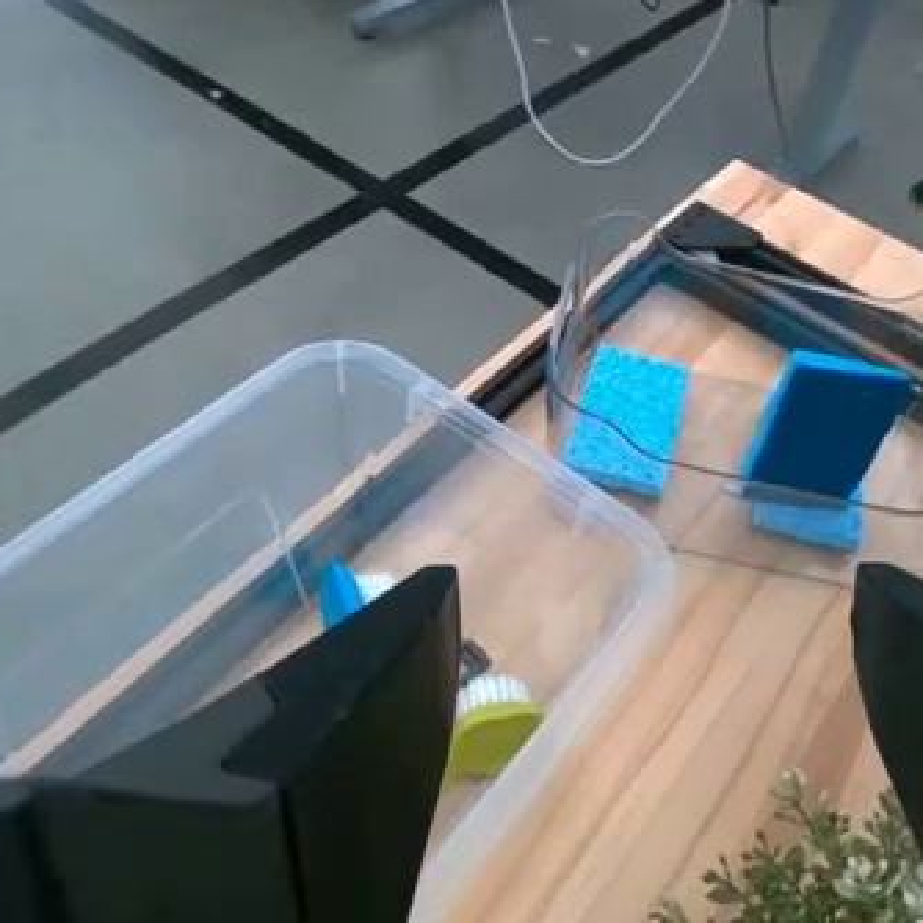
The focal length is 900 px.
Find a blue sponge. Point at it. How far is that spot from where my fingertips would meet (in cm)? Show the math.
Where the fingertips would meet: at (664, 612), depth ~ 11.0 cm
Blue sponge: at (639, 382), depth ~ 56.9 cm
Ahead = object depth - fingertip depth = 56.9 - 11.0 = 45.9 cm
Right of the fingertips ~ 2.7 cm
Down from the fingertips ~ -6.6 cm
Distance = sqrt(ahead**2 + right**2 + down**2) = sqrt(45.9**2 + 2.7**2 + (-6.6)**2) = 46.5 cm
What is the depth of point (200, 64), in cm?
225.9
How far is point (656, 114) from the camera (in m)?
2.409
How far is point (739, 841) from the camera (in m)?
0.416
